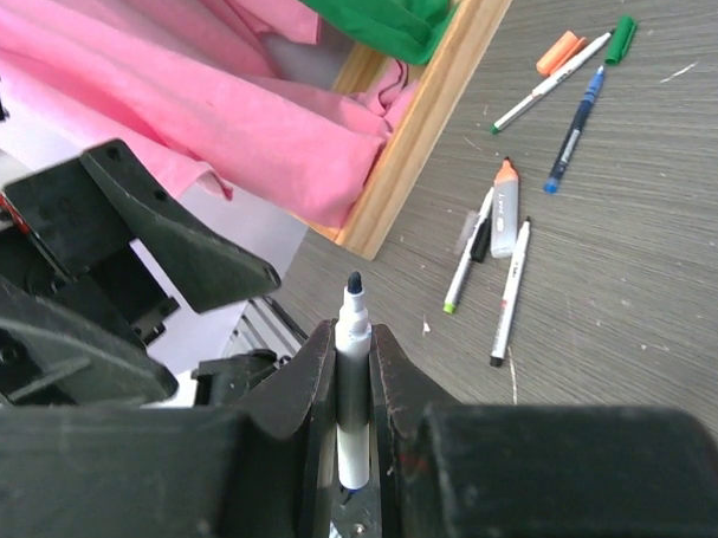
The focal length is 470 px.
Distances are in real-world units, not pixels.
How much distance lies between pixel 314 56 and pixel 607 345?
564 millimetres

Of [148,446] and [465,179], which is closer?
[148,446]

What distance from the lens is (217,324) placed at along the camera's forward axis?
76.9 cm

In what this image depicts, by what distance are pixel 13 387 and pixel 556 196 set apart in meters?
0.389

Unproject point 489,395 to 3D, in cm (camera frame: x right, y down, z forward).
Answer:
(10.6, 10.3, 37.7)

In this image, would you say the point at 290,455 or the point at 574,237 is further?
the point at 574,237

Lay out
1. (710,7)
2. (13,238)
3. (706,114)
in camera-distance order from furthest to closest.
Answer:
(710,7)
(706,114)
(13,238)

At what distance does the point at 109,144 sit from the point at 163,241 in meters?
0.056

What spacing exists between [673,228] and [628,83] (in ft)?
0.468

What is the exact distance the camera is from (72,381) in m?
0.186

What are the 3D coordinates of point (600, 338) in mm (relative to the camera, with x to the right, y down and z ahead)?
(170, 49, 324)

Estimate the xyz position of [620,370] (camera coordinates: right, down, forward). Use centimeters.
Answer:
(17.5, 6.8, 30.7)

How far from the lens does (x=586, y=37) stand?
0.432 metres

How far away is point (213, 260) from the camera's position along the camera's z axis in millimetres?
220

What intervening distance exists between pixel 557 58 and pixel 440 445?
481mm

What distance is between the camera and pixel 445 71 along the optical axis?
52.3 centimetres

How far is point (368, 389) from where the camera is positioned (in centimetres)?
11.9

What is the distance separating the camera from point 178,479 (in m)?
0.031

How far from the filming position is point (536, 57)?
1.551 feet

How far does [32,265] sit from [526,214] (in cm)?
36.3

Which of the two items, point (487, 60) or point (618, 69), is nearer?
point (618, 69)

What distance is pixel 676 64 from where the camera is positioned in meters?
0.355

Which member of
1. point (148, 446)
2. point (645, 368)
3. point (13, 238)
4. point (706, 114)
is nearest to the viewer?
point (148, 446)
